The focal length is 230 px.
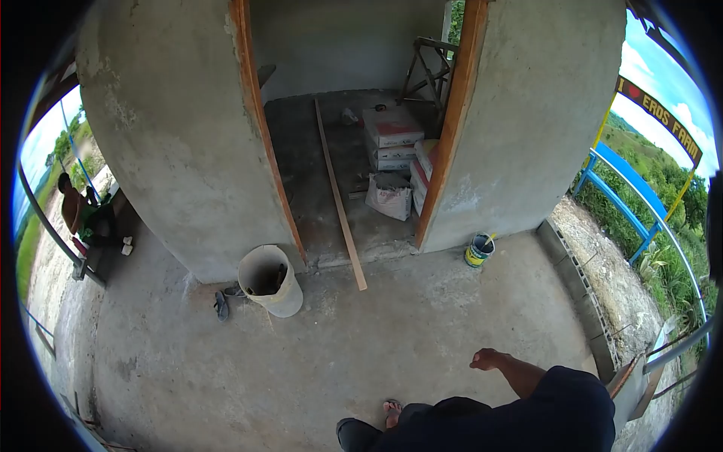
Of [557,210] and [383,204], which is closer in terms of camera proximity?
[383,204]

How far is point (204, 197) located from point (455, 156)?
1188mm

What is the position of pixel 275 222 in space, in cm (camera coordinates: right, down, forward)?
(-47.0, -2.2, 110.6)

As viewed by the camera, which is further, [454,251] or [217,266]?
[454,251]

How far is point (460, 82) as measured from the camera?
74.3 centimetres

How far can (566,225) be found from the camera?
200.4 cm

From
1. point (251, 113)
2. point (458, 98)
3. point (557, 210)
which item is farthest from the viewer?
point (557, 210)

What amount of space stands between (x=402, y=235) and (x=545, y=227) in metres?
1.395

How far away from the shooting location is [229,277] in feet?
4.647

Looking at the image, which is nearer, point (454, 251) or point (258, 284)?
point (258, 284)

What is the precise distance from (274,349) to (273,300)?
1.343ft

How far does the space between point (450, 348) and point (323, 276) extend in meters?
0.962

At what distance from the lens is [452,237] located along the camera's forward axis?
5.143ft

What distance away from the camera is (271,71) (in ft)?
10.271

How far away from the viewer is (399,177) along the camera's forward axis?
171.2 cm

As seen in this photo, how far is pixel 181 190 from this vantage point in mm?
793

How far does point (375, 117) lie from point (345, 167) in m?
0.617

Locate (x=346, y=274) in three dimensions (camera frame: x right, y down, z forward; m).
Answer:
(-0.150, 0.321, 1.549)

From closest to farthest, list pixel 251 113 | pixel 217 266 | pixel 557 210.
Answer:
pixel 251 113 < pixel 217 266 < pixel 557 210

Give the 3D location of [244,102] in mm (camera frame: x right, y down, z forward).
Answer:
(-419, -421, 618)

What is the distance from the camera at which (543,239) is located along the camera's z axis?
171.3 centimetres

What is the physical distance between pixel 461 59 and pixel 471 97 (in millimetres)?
169

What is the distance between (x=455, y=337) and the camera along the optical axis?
126.6cm
